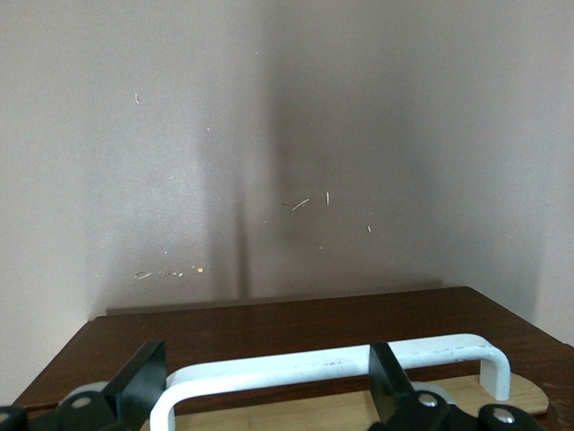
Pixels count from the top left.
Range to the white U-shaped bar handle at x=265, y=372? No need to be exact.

I'd say 148 millimeters.

